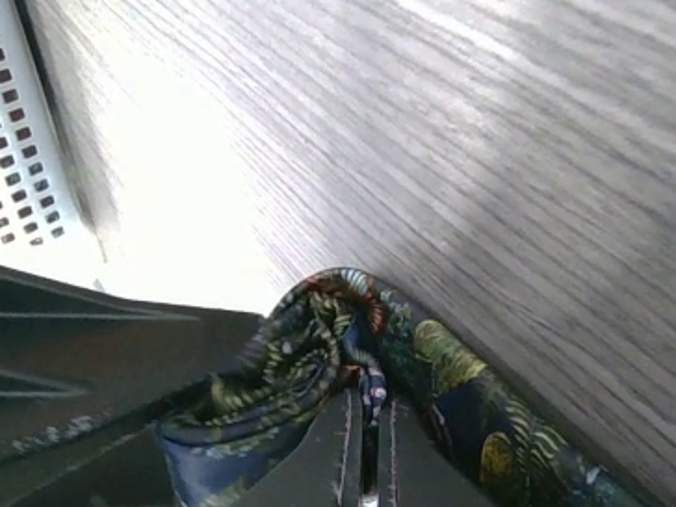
- In this picture, how far from the camera is point (151, 82)?
(A) 24 cm (B) 12 cm
- (A) 24 cm
- Is distance camera to point (439, 108) smaller than 20 cm?
(A) Yes (B) No
- (A) Yes
- Which has the larger distance to the camera, point (585, 225) or point (480, 465)?
(A) point (480, 465) (B) point (585, 225)
- (A) point (480, 465)
- Distance of point (487, 312) from the lens?
(A) 50 cm (B) 31 cm (C) 12 cm (D) 19 cm
- (C) 12 cm
- What is the Euclidean distance between point (151, 82) and point (439, 108)?
(A) 23 cm (B) 15 cm
- (B) 15 cm
